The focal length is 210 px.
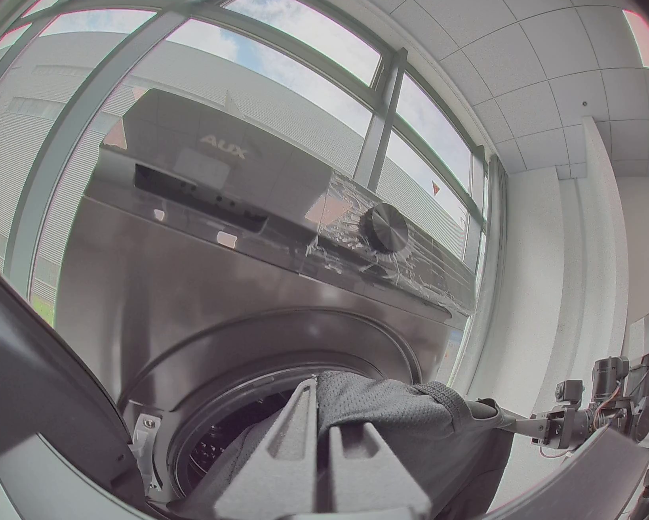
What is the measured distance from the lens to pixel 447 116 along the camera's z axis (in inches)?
68.54

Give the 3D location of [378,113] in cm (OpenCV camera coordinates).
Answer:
(38.4, -103.1, 125.5)

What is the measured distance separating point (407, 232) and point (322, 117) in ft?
3.993

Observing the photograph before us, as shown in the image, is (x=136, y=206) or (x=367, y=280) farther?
(x=367, y=280)

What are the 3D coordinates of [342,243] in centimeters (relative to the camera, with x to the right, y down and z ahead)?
(1.8, -1.7, 20.5)

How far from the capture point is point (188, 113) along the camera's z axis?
0.140 metres

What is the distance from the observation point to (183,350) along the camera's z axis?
148 mm

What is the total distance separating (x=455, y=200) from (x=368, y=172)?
1235 mm

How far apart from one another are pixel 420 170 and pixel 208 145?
1.710 m

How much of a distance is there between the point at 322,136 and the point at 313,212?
3.840ft

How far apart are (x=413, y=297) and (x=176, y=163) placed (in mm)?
301

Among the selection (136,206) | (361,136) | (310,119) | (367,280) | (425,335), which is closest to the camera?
(136,206)

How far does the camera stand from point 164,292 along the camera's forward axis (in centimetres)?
14.0

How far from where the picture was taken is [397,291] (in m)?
0.249

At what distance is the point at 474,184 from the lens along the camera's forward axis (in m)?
2.033

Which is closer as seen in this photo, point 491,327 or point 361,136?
point 361,136

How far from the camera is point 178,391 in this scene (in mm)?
144

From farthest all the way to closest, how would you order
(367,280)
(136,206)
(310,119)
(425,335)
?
(310,119) > (425,335) > (367,280) > (136,206)

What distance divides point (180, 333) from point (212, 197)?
119mm

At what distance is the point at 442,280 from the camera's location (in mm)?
298

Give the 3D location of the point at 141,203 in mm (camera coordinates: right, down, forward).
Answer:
(-147, -48, 129)

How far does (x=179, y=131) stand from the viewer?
0.134 m

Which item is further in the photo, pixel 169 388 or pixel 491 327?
pixel 491 327
